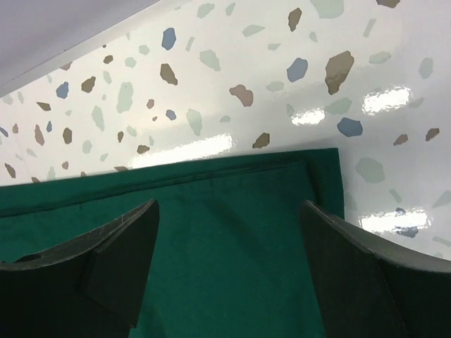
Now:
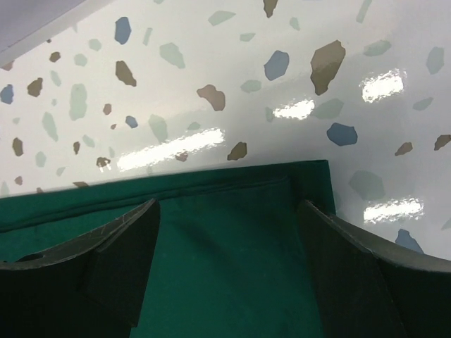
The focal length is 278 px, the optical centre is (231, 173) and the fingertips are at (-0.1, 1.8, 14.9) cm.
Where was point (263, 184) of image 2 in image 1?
[283, 167]
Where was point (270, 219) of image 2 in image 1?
[288, 197]
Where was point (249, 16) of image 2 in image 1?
[275, 30]
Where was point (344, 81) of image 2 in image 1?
[353, 83]
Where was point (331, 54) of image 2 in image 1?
[342, 61]
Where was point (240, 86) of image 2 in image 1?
[266, 87]
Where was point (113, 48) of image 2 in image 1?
[160, 53]
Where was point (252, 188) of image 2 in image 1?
[273, 170]
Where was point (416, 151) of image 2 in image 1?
[411, 141]
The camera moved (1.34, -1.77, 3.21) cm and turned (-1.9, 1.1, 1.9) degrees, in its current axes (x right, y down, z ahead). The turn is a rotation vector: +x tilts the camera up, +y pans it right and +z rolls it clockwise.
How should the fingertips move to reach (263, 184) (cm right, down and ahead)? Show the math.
Same point in image 1: (283, 167)
Lens distortion: small
Without the rotation = (283, 167) rotated by (1.9, -1.1, -1.9) degrees = (277, 156)
Disparity in y = 156 − 184 = -28 px
Pixels from centre = 156 − 173 = -17 px
Depth = (focal length × move down − pixels from centre × move ahead) / disparity = (278 × (-1.77) − (-17) × 3.21) / (-28) = (-492.06 − (-54.57)) / (-28) = -437.49 / (-28) = 15.6 cm
Right of the camera = (x − centre x) × depth / focal length = (263 − 231) × 15.6 / 278 = 1.8 cm
Down from the camera = (y − centre y) × depth / focal length = (184 − 173) × 15.6 / 278 = 0.6 cm
Offset = (right, down, depth) − fingertips = (1.8, 0.6, 15.6) − (-0.1, 1.8, 14.9) = (1.9, -1.2, 0.7) cm
Between the fingers? maybe
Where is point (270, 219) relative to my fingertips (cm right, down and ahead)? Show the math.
Same point in image 1: (288, 197)
Lens distortion: small
Without the rotation = (288, 197) rotated by (1.9, -1.1, -1.9) degrees = (283, 186)
Disparity in y = 186 − 219 = -33 px
Pixels from centre = 186 − 173 = 13 px
Depth = (focal length × move down − pixels from centre × move ahead) / disparity = (278 × (-1.77) − 13 × 3.21) / (-33) = (-492.06 − 41.73) / (-33) = -533.79 / (-33) = 16.2 cm
Right of the camera = (x − centre x) × depth / focal length = (270 − 231) × 16.2 / 278 = 2.3 cm
Down from the camera = (y − centre y) × depth / focal length = (219 − 173) × 16.2 / 278 = 2.7 cm
Offset = (right, down, depth) − fingertips = (2.3, 2.7, 16.2) − (-0.1, 1.8, 14.9) = (2.4, 0.9, 1.3) cm
Between the fingers? maybe
